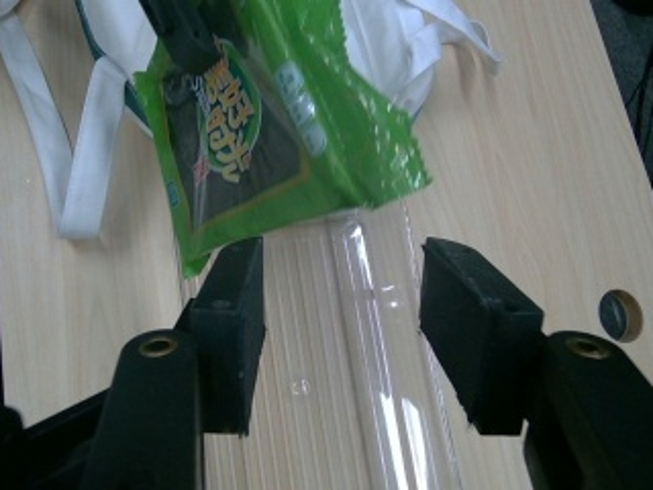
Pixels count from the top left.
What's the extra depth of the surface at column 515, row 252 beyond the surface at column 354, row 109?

Depth difference is 28.7 cm.

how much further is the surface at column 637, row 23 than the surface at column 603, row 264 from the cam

About 97.3 cm.

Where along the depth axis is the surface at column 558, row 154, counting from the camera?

Roughly 44.7 cm.

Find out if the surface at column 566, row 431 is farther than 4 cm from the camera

Yes.

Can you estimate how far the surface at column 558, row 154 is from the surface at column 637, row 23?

Estimated: 134.3 cm.

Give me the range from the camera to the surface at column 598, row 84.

The depth is 48.1 cm.

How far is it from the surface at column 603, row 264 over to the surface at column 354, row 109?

Estimated: 40.4 cm.

